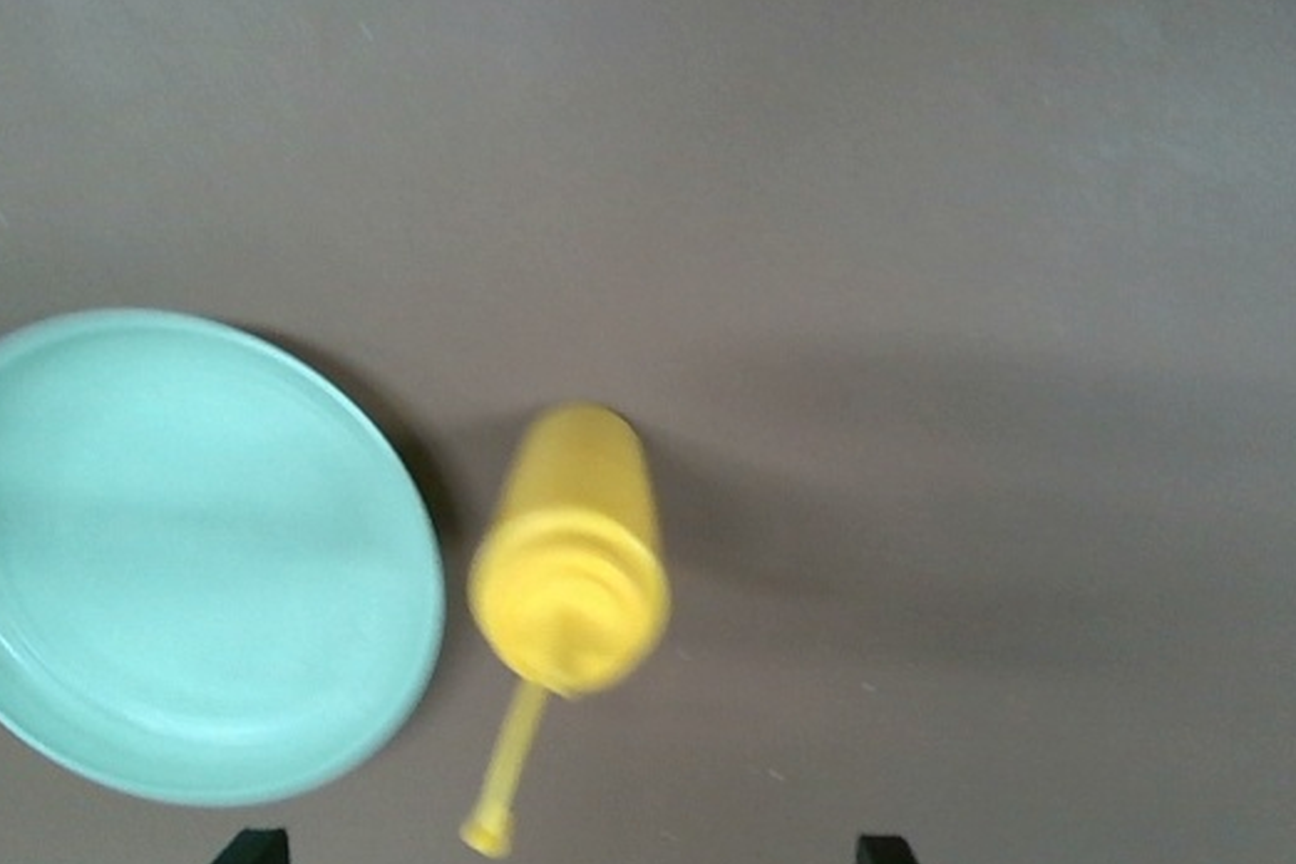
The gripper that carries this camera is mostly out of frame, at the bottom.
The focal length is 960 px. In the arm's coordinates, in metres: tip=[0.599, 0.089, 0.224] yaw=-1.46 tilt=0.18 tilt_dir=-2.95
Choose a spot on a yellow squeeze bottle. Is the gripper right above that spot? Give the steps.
Yellow squeeze bottle: pixel (567, 577)
Where the gripper would land: (594, 658)
Error right in the picture ≈ -0.006 m
Error up in the picture ≈ 0.023 m
Picture right, in the arm's axes = (cos(yaw), sin(yaw)) = (cos(-1.46), sin(-1.46)) = (0.111, -0.994)
Picture up, in the arm's axes = (-sin(yaw), cos(yaw)) = (0.994, 0.111)
Move = error right · picture right + error up · picture up = -0.006 · (0.111, -0.994) + 0.023 · (0.994, 0.111) = (0.022, 0.009) m
Goal = tip + move = (0.599, 0.089) + (0.022, 0.009) = (0.621, 0.098) m
Distance to move = √(0.022² + 0.009²) = 0.024 m
Lined up (within 0.02 m)? 0.024 ≥ 0.02, so no
